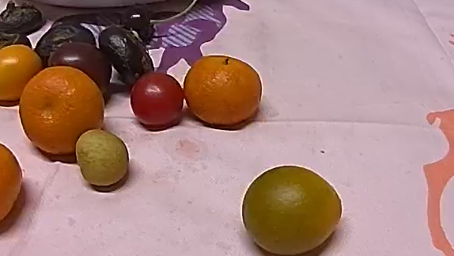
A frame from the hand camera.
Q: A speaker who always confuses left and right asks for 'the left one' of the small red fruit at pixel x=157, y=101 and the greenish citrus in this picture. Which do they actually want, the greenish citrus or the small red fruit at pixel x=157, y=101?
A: the greenish citrus
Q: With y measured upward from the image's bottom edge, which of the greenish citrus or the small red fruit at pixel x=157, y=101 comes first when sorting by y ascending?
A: the greenish citrus
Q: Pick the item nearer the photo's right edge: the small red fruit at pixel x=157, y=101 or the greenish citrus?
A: the greenish citrus
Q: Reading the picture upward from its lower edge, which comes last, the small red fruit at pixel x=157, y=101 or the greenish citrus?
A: the small red fruit
